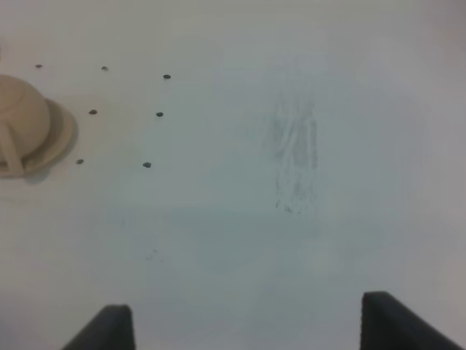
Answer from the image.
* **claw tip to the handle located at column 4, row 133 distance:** 38.0 centimeters
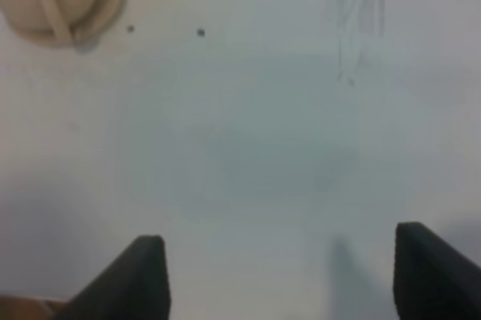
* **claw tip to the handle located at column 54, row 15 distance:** 36.1 centimeters
